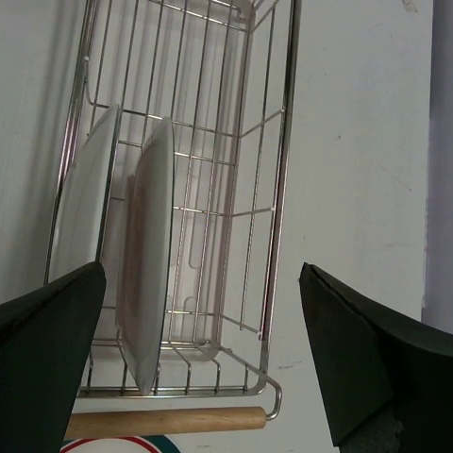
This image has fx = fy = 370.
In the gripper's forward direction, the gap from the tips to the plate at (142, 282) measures 2cm.
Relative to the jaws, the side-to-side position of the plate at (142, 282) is 3cm to the left.
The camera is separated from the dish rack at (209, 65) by 45cm.
